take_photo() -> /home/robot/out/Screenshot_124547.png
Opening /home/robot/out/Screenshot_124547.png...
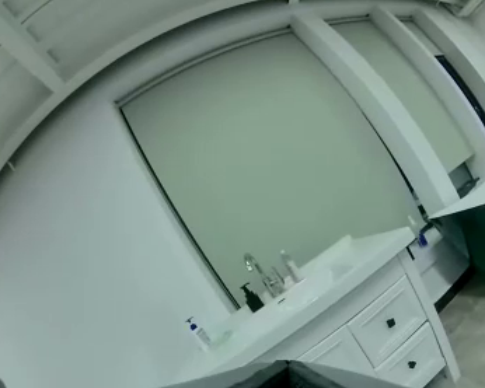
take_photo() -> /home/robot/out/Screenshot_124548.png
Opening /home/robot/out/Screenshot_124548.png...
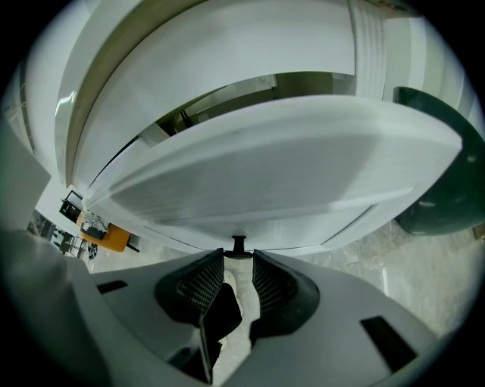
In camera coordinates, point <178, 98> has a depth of 8.9 centimetres.
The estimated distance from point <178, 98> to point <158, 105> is 2.7 centimetres.
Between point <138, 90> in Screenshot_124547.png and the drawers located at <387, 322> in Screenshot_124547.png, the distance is 210.5 centimetres.
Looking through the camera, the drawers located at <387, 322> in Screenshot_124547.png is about 50.0 centimetres away.
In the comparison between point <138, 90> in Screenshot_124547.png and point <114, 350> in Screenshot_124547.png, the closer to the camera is point <114, 350> in Screenshot_124547.png.
